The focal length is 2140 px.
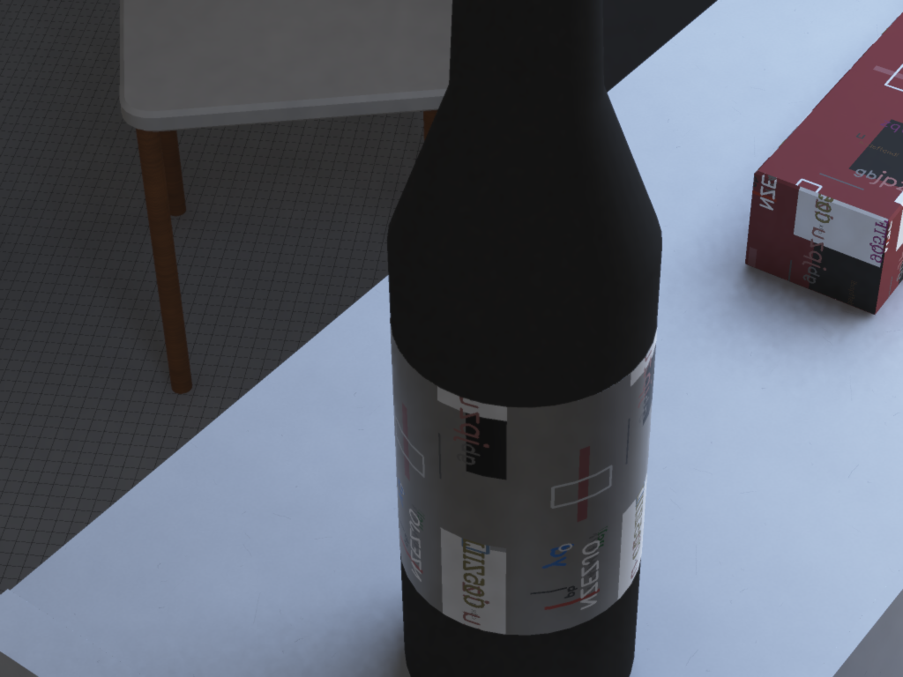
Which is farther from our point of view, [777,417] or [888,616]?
[777,417]

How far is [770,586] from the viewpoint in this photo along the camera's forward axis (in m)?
0.574

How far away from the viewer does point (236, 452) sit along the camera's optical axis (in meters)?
0.614

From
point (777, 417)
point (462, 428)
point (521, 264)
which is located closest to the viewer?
point (521, 264)

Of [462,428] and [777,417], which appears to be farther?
[777,417]

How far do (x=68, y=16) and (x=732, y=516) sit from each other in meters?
3.069

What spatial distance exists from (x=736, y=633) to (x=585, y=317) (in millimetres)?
149

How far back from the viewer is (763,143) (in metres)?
0.720

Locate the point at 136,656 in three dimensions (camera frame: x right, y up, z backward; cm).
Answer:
(-8.2, -8.3, -55.9)

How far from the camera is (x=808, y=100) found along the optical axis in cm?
73.8

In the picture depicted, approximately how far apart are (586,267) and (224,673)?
17.3 centimetres

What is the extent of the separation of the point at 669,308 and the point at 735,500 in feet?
0.269

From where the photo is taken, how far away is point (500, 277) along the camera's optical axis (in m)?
0.441

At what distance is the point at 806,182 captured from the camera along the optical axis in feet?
2.110

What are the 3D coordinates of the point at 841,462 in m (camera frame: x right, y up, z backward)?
(0.111, -0.035, -0.608)

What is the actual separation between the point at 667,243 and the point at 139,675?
22.9cm

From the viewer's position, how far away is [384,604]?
0.571m

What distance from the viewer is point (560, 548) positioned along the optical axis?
492 mm

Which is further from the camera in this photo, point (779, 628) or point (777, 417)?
point (777, 417)

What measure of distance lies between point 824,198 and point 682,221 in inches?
2.48

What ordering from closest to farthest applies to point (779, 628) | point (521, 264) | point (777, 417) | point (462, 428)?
1. point (521, 264)
2. point (462, 428)
3. point (779, 628)
4. point (777, 417)

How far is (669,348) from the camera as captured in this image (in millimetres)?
645

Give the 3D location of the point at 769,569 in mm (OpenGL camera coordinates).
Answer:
(86, -62, -578)
